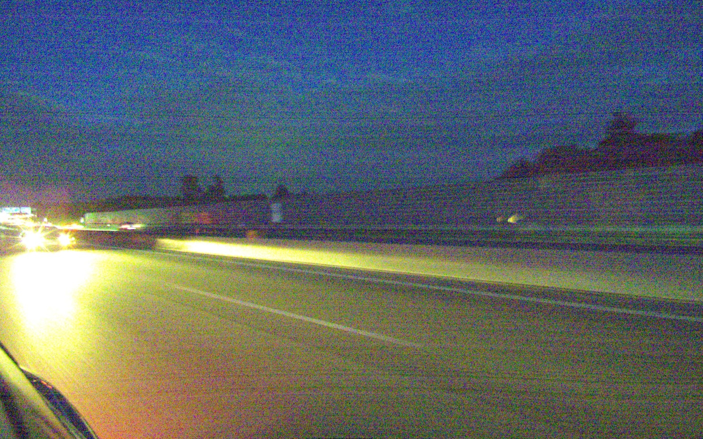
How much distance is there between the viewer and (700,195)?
65.8 feet

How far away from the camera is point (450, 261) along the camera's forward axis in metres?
9.22

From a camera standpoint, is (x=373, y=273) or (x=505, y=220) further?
(x=505, y=220)

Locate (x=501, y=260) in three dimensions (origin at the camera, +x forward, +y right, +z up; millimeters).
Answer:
(8445, 3581, -947)

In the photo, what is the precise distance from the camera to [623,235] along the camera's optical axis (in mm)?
21295

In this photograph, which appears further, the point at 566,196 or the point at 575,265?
the point at 566,196

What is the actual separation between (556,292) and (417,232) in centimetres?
2309

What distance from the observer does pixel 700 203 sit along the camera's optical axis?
20.1 metres

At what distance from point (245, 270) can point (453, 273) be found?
6.58 m

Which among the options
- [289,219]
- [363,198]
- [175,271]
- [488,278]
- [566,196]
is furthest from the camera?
[289,219]

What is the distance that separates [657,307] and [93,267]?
52.4ft

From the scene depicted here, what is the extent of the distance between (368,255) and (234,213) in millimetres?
44935

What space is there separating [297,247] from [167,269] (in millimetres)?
4393

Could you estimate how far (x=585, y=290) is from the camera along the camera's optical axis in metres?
7.18

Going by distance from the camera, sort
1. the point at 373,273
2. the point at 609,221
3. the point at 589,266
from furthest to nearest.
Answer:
the point at 609,221 > the point at 373,273 > the point at 589,266

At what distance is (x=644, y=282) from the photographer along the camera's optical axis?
6.67 meters

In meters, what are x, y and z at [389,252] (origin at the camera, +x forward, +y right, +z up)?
(10.57, 1.26, -0.96)

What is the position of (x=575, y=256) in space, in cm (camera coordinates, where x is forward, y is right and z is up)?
(746, 469, -77)

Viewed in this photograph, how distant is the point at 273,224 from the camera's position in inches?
1820

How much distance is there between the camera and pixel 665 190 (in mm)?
21029

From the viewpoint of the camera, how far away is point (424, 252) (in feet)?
32.1

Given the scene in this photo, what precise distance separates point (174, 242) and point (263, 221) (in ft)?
89.7

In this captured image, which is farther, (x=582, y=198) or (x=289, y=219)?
(x=289, y=219)
